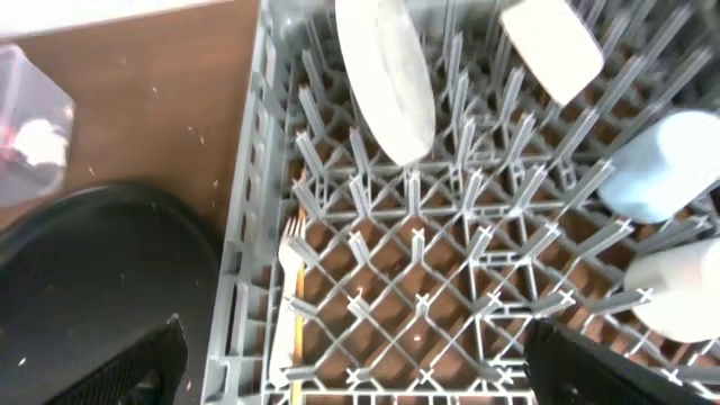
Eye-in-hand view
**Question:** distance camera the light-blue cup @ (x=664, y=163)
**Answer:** Roughly 28.5 centimeters.

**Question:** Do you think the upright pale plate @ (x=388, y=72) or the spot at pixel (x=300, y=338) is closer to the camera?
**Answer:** The nearer one is the upright pale plate @ (x=388, y=72).

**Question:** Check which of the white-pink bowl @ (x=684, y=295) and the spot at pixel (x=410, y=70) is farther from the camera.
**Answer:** The spot at pixel (x=410, y=70) sits farther back.

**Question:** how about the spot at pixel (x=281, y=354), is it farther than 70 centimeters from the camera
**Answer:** Nope.

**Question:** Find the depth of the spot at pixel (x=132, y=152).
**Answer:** It's roughly 50.4 centimeters from the lens.

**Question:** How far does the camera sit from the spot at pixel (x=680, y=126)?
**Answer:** 28.5 centimeters, roughly.

